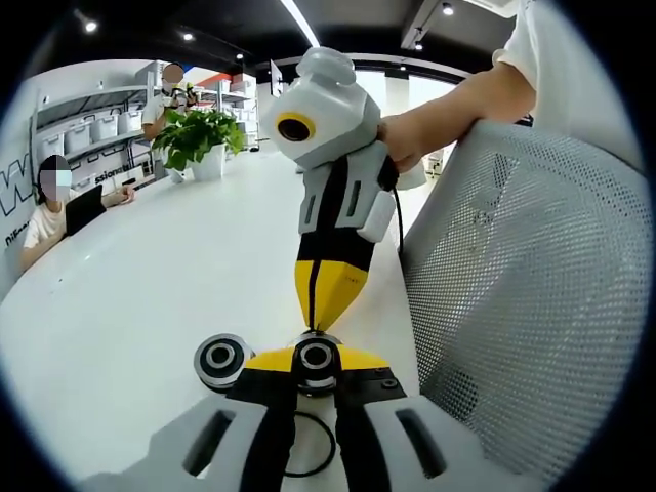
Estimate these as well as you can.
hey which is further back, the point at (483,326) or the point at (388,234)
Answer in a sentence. The point at (388,234) is the farther one.
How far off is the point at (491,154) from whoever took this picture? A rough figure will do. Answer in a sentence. That's 15 centimetres.
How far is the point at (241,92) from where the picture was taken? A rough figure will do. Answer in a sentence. The point at (241,92) sits about 324 centimetres away.
